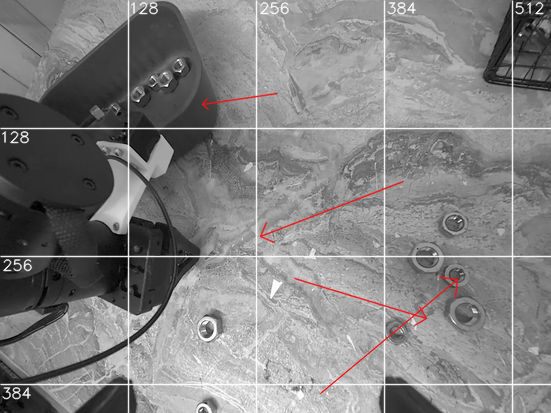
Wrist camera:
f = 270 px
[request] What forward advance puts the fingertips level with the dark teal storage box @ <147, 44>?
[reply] 364 mm from the fingertips.
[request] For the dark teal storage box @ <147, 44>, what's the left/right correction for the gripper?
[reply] Approximately 152 mm left.
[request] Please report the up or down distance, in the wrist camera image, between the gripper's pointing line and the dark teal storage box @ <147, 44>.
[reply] Target offset 141 mm up.
